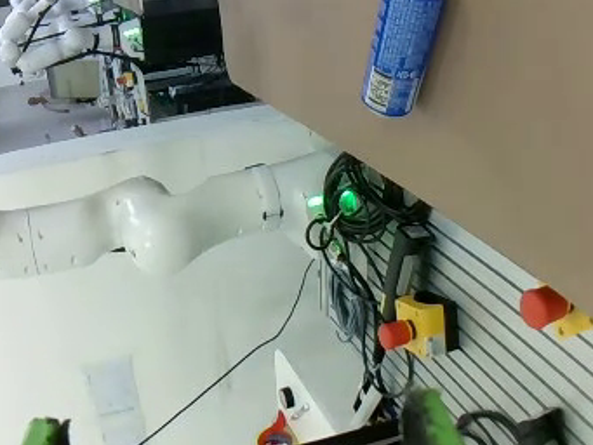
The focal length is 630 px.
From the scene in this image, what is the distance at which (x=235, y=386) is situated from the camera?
2326 mm

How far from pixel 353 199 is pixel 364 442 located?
0.38 m

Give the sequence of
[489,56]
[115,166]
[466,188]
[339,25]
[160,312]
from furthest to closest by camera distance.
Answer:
1. [160,312]
2. [115,166]
3. [339,25]
4. [466,188]
5. [489,56]

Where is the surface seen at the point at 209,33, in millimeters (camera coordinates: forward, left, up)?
(3003, 421, 942)

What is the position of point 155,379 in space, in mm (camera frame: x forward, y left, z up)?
(2208, 513, -578)

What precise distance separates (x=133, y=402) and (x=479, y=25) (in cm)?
206.4

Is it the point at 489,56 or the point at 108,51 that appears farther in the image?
the point at 108,51

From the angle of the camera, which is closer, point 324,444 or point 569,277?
point 569,277

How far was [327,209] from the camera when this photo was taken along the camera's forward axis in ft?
3.28

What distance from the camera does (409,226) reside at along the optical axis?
882mm

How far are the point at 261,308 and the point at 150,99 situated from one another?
1.45 meters

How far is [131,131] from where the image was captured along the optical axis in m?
2.02

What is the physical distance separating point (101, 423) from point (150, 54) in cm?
172.4

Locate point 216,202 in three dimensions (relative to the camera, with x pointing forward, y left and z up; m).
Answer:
(0.980, 0.125, 0.032)

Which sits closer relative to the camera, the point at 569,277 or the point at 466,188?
the point at 569,277

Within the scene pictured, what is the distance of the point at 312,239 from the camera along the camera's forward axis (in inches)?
40.44

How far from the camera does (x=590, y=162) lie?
0.39 meters

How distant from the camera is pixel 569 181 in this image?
41.7cm

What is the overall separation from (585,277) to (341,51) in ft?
1.30

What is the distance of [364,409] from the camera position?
1.12 m

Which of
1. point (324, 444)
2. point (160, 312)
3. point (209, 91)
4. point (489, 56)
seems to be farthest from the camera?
point (209, 91)

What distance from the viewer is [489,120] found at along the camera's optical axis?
0.49m

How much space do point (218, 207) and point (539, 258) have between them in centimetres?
60.2
